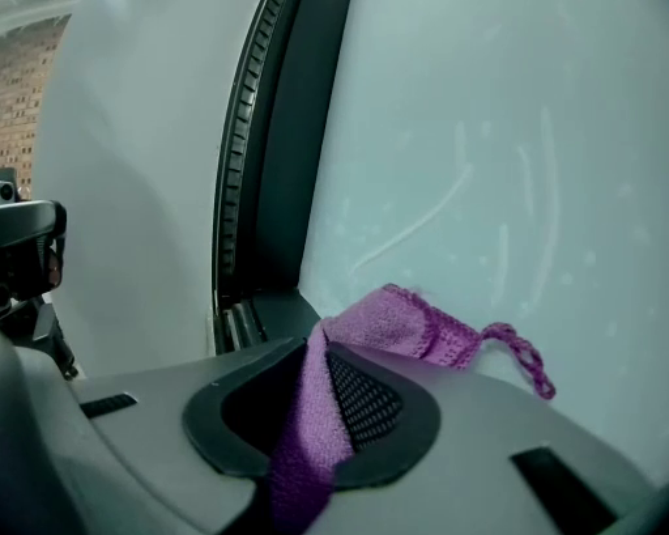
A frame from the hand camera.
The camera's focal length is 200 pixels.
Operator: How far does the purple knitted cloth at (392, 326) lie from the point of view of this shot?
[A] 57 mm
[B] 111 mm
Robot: B
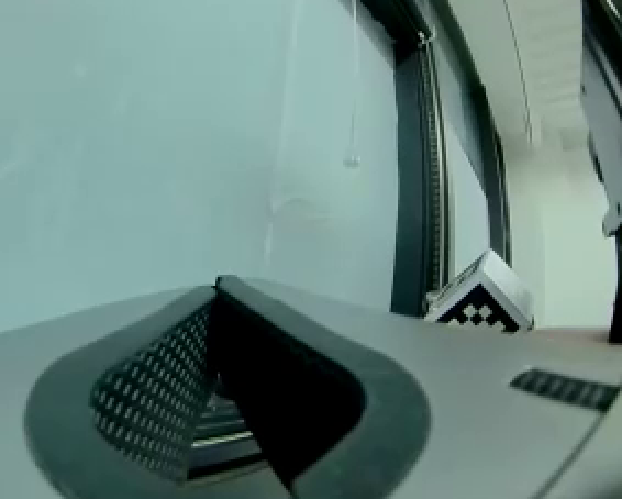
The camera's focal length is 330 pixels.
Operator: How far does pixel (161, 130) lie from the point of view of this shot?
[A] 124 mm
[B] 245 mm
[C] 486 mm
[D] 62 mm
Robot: B
